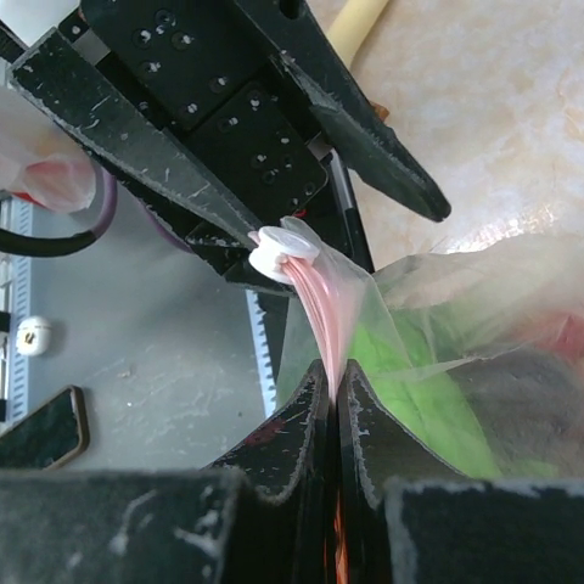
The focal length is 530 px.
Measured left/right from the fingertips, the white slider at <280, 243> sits 1.4cm to the left.
